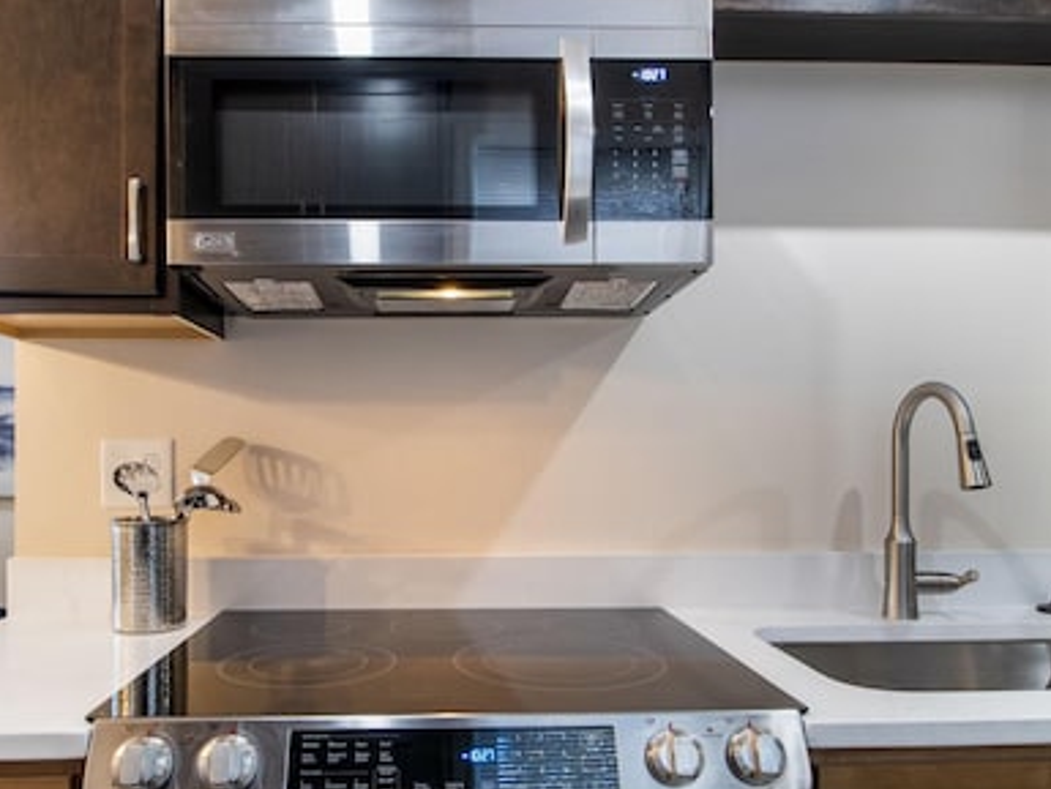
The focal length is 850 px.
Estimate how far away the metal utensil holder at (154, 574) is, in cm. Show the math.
Opposite edges: (149, 515), (151, 634)
Real size ≈ 20.3 cm
Size in the image = sqrt((151 - 149)^2 + (634 - 515)^2) = 119 px
Distance from the camera = focal length * real size / size in the image = 850 * 20.3 / 119 = 145.0 cm
